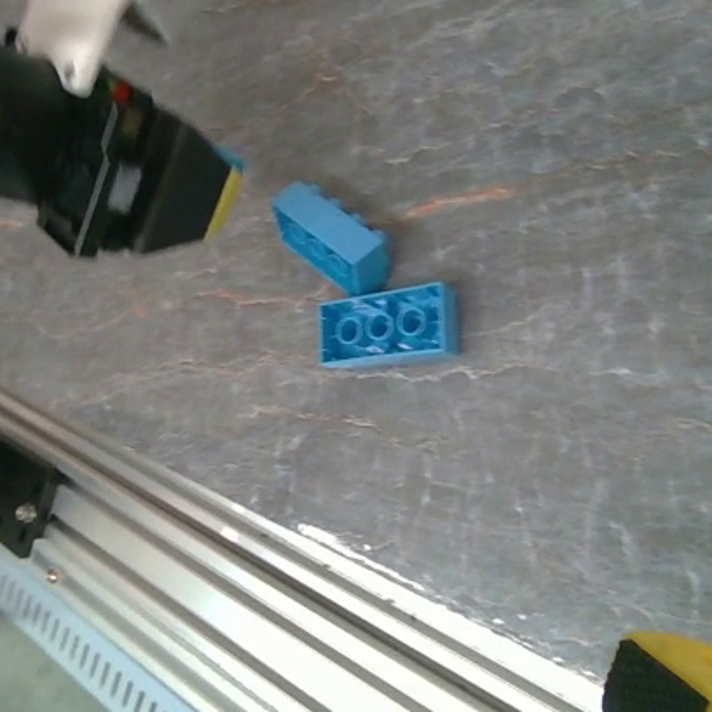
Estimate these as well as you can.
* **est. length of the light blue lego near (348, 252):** 69 mm
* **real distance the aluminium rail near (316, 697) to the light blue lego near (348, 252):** 223 mm
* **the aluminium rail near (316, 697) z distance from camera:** 348 mm
